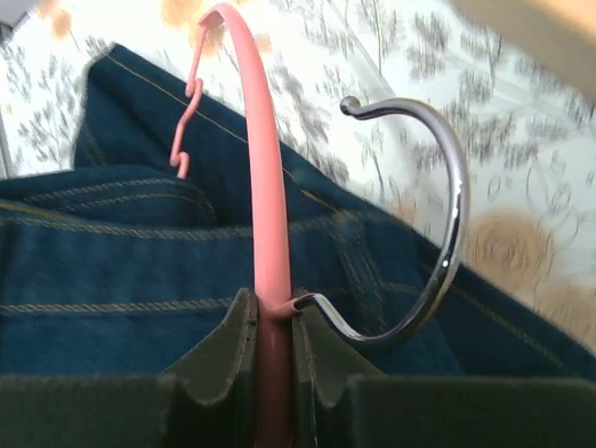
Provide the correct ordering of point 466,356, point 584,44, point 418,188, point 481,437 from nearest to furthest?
point 481,437
point 584,44
point 466,356
point 418,188

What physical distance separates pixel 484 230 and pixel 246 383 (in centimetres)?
17.2

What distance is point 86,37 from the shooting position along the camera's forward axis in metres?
0.378

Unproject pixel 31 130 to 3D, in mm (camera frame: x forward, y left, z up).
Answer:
(401, 243, 85)

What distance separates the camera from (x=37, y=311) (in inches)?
7.76

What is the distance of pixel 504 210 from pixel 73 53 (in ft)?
1.197

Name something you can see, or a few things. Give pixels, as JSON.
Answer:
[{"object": "thin pink hanger", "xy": [265, 192]}, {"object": "curved metal hook", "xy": [457, 199]}]

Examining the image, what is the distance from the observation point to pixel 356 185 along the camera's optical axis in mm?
253

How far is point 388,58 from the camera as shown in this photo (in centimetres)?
25.3

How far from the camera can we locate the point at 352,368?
0.083m

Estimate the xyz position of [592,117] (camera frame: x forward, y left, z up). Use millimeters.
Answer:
(205, -131, 48)

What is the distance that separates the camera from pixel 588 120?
0.677 feet

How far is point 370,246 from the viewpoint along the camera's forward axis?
0.217 meters

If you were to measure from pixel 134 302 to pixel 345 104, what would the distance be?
0.153 metres

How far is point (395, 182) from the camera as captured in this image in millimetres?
243

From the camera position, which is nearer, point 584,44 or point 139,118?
point 584,44

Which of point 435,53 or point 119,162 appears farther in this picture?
point 119,162

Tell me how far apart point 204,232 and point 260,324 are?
112 mm
